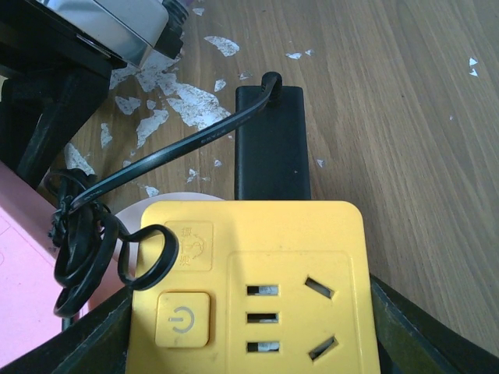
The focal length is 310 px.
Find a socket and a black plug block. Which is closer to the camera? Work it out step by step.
Socket: at (266, 291), depth ≈ 7.4 cm
Black plug block: at (270, 140), depth ≈ 10.4 cm
Depths: 7.4 < 10.4
Closer: socket
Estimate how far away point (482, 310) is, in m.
0.15
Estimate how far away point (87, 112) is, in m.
0.16
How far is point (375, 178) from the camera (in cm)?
18.1
